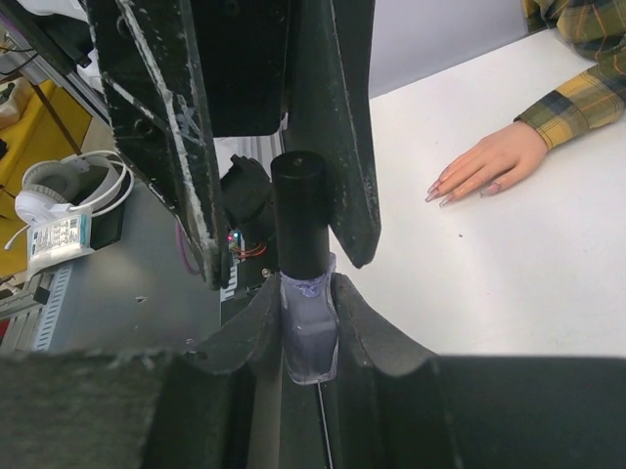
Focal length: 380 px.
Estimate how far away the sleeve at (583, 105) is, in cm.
50.4
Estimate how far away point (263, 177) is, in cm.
52.0
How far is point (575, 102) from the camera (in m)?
0.49
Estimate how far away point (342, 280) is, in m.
0.13
